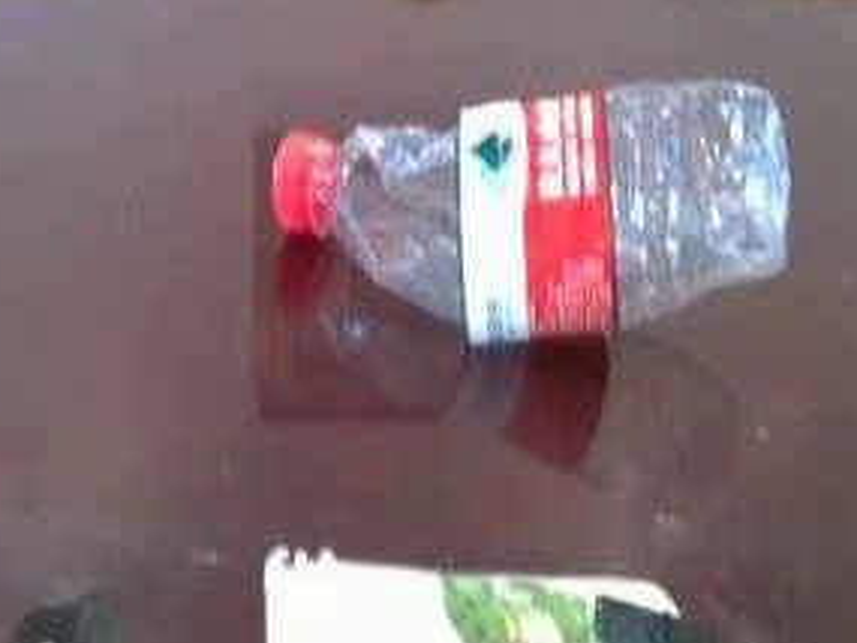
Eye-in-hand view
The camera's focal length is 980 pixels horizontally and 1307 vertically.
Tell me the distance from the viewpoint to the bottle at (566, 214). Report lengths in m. 0.374 m
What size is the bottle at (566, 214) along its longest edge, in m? 0.173 m
